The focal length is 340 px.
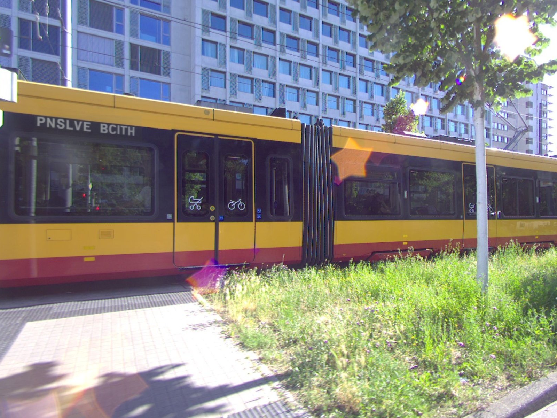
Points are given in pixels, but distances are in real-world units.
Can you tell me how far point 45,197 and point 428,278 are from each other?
22.7 ft

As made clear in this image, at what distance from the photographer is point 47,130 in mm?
5490

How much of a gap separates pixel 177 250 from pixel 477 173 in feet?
16.5

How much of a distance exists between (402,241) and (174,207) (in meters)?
5.56

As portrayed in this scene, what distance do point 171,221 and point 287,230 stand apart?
2.35m

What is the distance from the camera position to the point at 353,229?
785 centimetres

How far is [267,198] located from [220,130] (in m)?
1.55

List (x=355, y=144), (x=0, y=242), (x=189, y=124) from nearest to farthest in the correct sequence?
(x=0, y=242) → (x=189, y=124) → (x=355, y=144)

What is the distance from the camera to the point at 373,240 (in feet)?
26.6

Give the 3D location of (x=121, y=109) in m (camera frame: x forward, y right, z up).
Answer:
(5.94, -2.64, 1.61)

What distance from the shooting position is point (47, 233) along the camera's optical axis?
546cm

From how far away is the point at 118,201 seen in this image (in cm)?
576

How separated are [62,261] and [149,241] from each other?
128 cm

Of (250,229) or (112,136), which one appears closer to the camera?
(112,136)

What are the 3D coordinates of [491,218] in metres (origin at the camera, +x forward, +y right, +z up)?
(10.04, 6.44, -0.27)

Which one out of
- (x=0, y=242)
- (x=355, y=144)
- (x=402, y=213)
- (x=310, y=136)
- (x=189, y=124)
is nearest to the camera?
(x=0, y=242)

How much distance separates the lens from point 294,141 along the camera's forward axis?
24.3ft

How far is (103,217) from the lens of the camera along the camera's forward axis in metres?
5.73

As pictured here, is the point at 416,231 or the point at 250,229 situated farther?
the point at 416,231

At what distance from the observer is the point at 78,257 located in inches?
221

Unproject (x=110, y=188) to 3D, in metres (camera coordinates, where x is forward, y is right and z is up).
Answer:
(5.83, -2.76, 0.32)

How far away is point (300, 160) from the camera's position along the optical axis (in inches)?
290
